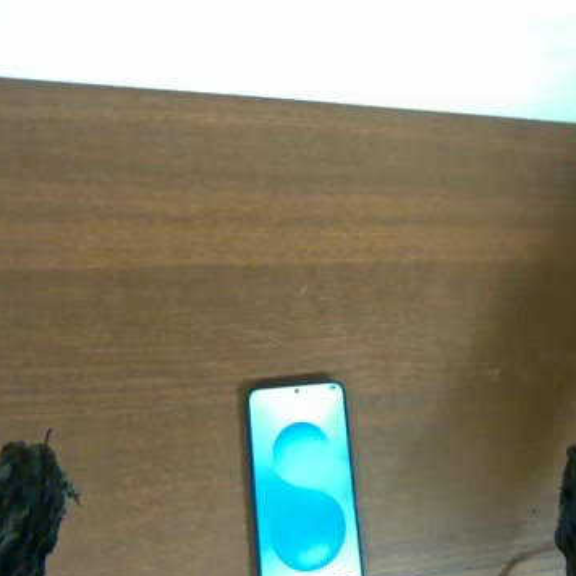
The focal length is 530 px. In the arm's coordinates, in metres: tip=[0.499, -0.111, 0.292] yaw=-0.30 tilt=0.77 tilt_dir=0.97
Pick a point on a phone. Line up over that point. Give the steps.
Phone: at (304, 487)
Where the gripper would land: (200, 447)
Error right in the picture: about 0.076 m
Error up in the picture: about -0.028 m
Picture right, in the arm's axes = (cos(yaw), sin(yaw)) = (cos(-0.30), sin(-0.30)) = (0.955, -0.296)
Picture up, in the arm's axes = (-sin(yaw), cos(yaw)) = (0.296, 0.955)
Move = error right * picture right + error up * picture up = 0.076 * (0.955, -0.296) + (-0.028) * (0.296, 0.955) = (0.064, -0.049) m
Goal = tip + move = (0.499, -0.111) + (0.064, -0.049) = (0.563, -0.160) m
Length of the move = sqrt(0.064^2 + (-0.049)^2) = 0.081 m
Lined up before moving (within 0.02 m)? 0.081 >= 0.02, so no
